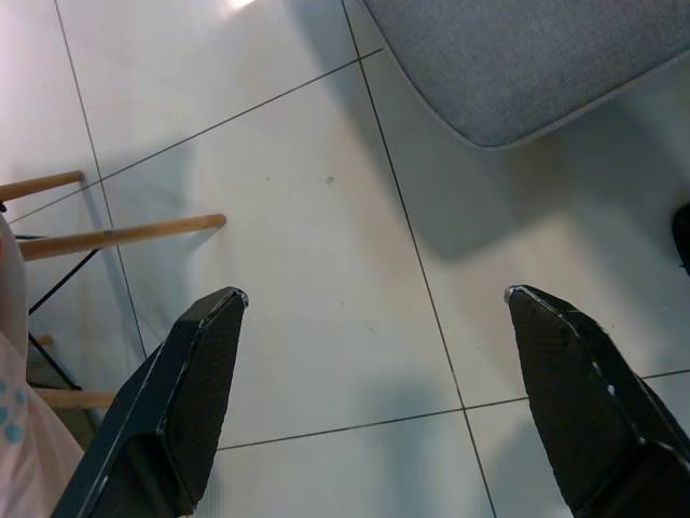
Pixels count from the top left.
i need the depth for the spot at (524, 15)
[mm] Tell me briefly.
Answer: Around 275 mm.
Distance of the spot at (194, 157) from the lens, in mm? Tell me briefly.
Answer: Roughly 822 mm.
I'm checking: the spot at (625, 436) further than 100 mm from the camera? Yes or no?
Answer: No.
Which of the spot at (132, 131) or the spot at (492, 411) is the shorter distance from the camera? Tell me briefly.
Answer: That's the spot at (492, 411).
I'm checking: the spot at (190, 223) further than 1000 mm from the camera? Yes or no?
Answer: No.
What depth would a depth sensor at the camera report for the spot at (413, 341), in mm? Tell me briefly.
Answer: Roughly 702 mm from the viewpoint.
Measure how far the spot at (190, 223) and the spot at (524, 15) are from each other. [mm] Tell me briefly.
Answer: It's about 599 mm.
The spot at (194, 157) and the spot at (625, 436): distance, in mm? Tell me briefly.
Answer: Looks like 853 mm.
